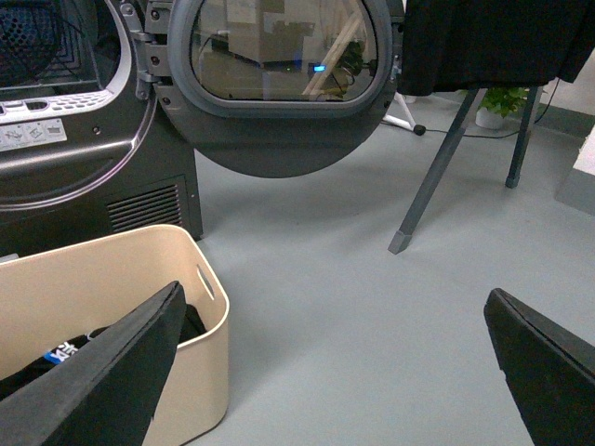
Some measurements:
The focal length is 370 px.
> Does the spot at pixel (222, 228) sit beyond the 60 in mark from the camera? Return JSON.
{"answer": false}
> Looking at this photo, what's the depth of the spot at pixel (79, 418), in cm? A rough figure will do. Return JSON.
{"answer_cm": 6}
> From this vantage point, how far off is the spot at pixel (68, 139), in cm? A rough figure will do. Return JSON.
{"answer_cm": 70}
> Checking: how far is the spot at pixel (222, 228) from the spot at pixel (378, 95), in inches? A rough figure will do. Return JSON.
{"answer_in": 23}
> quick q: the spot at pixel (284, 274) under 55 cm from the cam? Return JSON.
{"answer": false}
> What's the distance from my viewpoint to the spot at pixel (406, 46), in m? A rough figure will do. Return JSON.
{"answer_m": 0.75}
